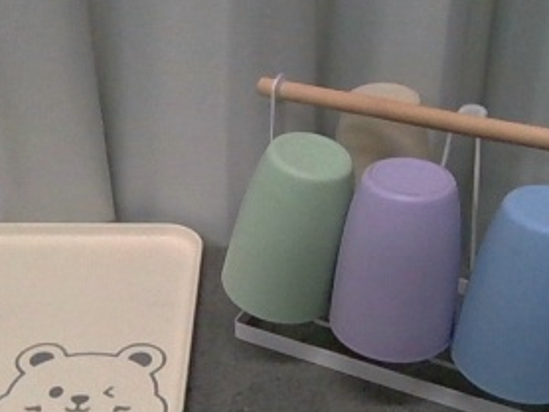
Q: Could you estimate how far point column 101, row 38 is from the camera (mm)? A rough figure will do. Just the number.
A: 625
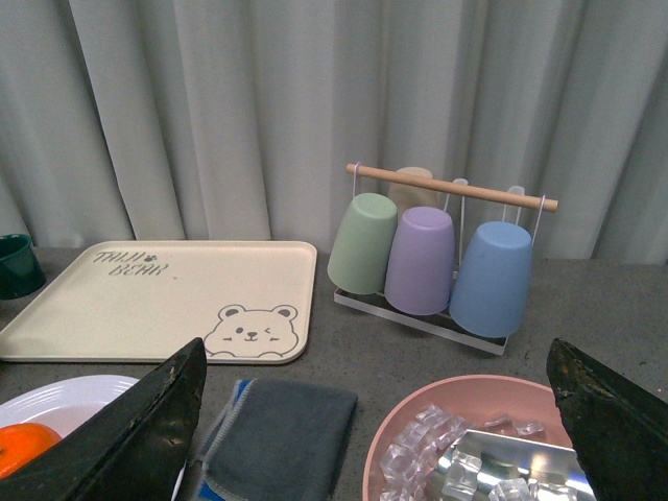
Q: Could you estimate how far point column 82, row 290 is from the camera (mm)? A rough figure will do. Just the number.
A: 609
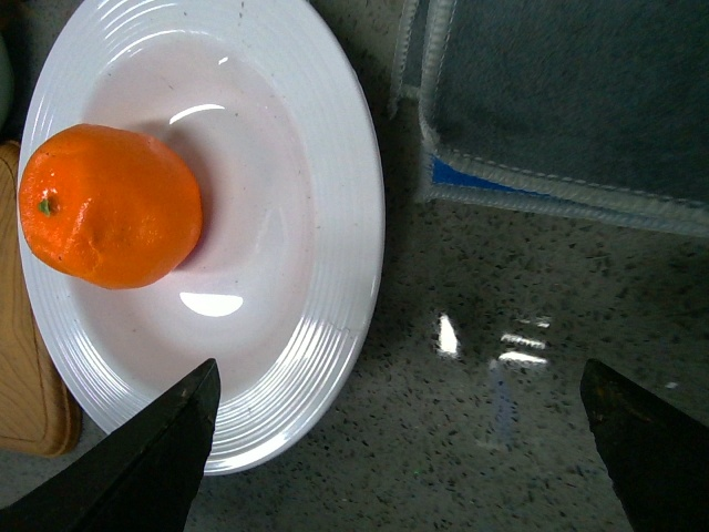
Q: Could you estimate how far point column 471, row 292 is from the camera (mm)? A rough figure will do. Just the number.
A: 165
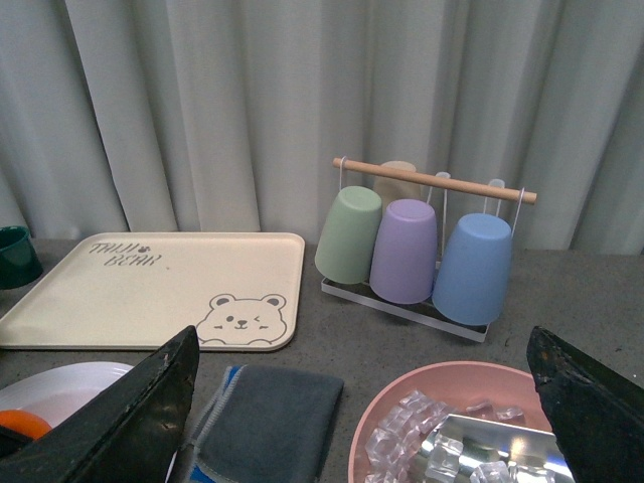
Q: Could you estimate how far point column 137, row 69 is from the camera (mm)? A rough figure will do. Just the number.
A: 554
